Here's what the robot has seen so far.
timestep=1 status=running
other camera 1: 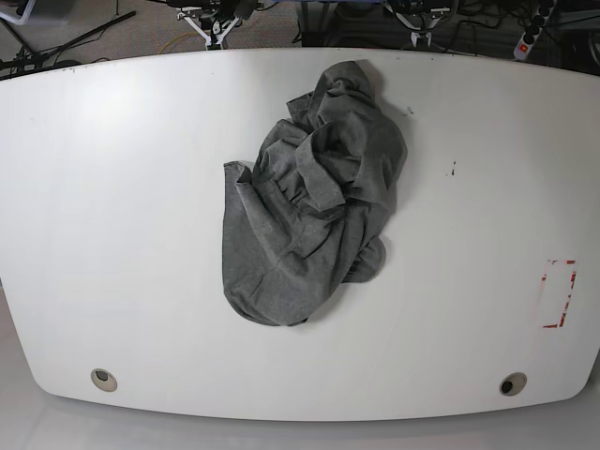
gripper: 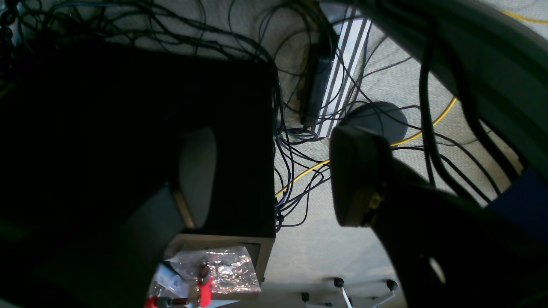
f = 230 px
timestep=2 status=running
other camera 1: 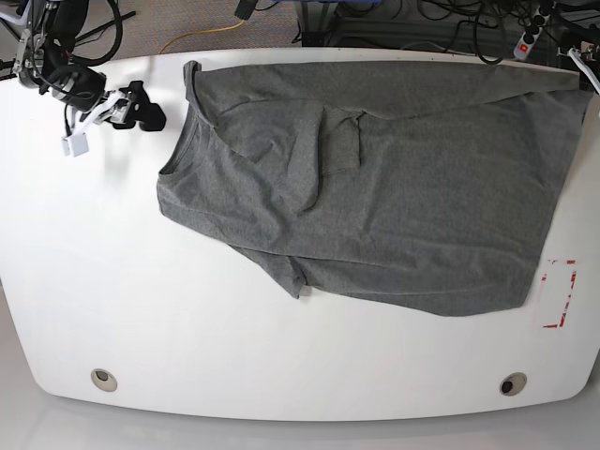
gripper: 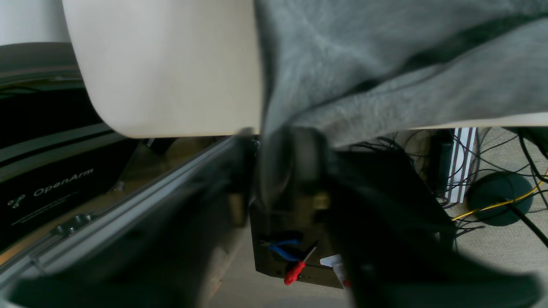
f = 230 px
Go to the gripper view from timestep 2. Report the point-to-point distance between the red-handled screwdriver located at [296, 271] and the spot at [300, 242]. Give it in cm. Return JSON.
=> {"result_cm": 8.6}
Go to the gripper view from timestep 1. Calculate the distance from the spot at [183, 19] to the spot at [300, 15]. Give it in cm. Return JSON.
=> {"result_cm": 26.9}
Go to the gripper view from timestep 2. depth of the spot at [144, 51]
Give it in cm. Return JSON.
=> {"result_cm": 22.7}
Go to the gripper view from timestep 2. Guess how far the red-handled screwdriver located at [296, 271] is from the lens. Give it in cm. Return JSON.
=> {"result_cm": 61.9}
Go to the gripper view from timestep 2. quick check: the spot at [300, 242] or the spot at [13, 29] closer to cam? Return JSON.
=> {"result": "spot at [13, 29]"}
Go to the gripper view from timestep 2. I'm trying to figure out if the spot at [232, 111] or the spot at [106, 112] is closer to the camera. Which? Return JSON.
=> {"result": "spot at [232, 111]"}
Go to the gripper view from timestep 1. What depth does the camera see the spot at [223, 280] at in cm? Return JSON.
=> {"result_cm": 30.1}
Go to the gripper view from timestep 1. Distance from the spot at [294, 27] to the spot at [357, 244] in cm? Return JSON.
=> {"result_cm": 110.2}
